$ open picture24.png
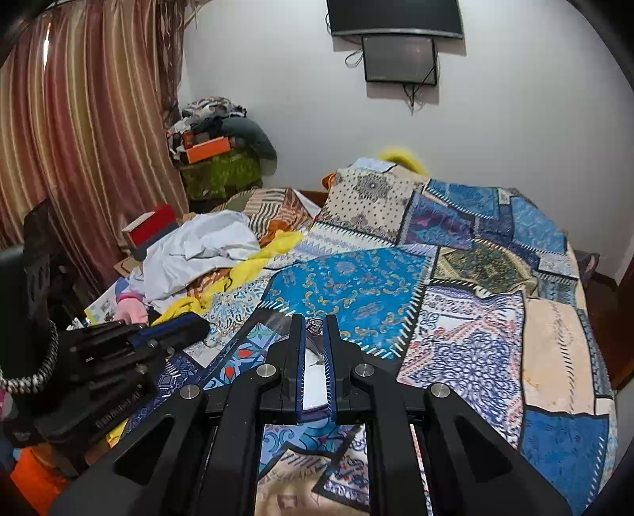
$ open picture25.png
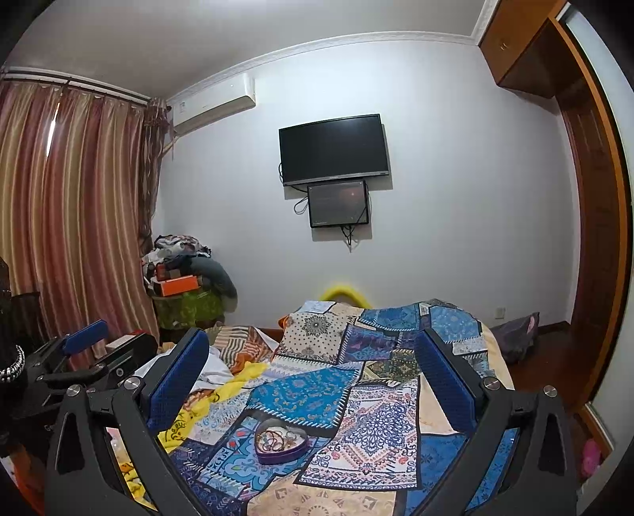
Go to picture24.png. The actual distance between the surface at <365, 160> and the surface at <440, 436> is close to 83 centimeters.
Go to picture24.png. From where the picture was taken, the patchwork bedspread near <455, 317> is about 29 centimeters away.
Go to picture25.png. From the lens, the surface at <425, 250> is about 153 centimeters away.
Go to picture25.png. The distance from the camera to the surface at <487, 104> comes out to 118 centimeters.
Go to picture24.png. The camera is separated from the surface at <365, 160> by 76 centimeters.
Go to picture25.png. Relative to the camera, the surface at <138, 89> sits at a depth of 149 centimeters.
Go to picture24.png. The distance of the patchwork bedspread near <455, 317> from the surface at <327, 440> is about 23 centimeters.
